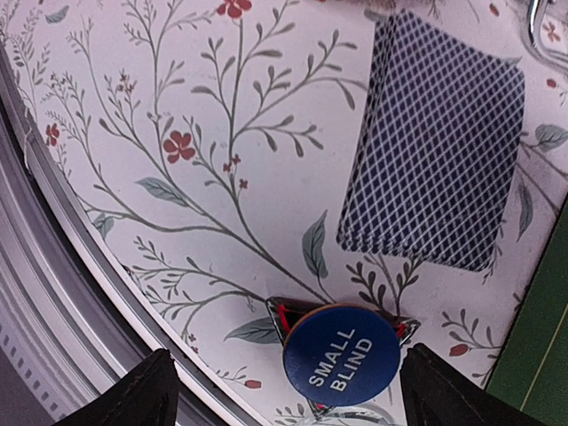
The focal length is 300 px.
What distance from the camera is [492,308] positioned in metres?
0.119

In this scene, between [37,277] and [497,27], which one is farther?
[37,277]

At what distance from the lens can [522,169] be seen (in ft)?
0.372

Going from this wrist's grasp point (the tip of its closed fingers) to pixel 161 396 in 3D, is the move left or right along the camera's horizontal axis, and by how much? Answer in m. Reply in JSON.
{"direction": "left", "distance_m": 0.042}

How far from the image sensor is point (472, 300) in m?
0.120

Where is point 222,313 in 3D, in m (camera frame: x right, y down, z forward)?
(-0.029, 0.047, 0.133)

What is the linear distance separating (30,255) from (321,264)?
0.599ft

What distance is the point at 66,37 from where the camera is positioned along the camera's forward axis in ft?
0.447

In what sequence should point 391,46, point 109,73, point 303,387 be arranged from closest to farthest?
point 391,46, point 303,387, point 109,73

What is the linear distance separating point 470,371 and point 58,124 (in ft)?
0.875

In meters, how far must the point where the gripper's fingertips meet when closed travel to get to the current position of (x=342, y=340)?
0.026

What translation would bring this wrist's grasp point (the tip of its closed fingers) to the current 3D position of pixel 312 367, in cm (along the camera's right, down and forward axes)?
(1.0, 1.1, 1.7)

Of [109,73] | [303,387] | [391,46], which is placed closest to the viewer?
[391,46]

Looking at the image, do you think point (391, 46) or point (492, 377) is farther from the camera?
point (492, 377)

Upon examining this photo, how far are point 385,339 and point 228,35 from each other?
15.0cm

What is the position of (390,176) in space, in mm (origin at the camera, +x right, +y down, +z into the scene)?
(35, -12, 96)

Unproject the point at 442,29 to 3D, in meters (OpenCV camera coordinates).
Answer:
(0.075, -0.087, 0.114)

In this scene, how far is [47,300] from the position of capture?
0.147 meters

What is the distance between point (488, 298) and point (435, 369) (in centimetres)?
7.1

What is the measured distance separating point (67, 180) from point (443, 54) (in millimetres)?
193

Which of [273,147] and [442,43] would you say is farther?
[273,147]

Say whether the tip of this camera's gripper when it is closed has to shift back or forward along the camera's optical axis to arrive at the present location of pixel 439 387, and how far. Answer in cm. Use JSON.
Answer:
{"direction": "back", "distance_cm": 2.5}

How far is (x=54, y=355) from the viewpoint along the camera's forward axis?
0.150 m

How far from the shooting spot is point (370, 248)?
102 millimetres

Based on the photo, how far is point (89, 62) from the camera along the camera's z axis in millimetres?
135

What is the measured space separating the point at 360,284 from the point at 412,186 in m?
0.050

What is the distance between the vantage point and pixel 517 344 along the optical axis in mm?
116
